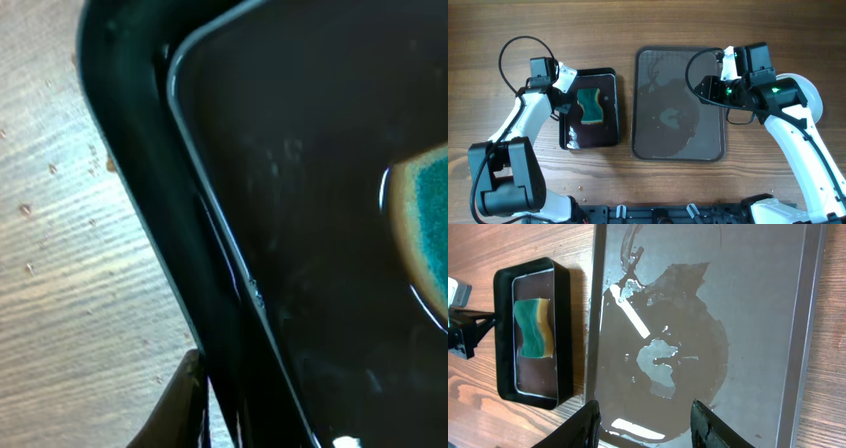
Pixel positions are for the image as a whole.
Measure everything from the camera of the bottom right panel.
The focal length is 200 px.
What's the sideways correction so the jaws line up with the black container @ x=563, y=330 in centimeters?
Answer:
Maybe 14.8 centimetres left.
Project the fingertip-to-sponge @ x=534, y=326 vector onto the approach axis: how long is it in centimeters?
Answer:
Something like 27.8 centimetres.
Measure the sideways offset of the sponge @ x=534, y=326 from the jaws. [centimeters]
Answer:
21.1 centimetres left or so.
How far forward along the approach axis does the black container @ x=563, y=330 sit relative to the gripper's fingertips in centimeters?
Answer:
I'd say 25.9 centimetres.
